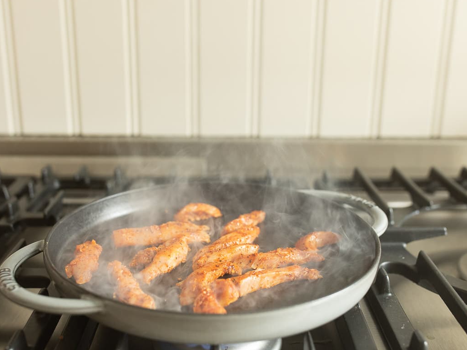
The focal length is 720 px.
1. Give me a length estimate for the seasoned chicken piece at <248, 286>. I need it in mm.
116 millimeters
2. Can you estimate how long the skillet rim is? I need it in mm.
280 millimeters
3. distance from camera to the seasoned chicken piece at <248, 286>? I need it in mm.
657 millimeters
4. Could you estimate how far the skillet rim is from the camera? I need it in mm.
557 millimeters
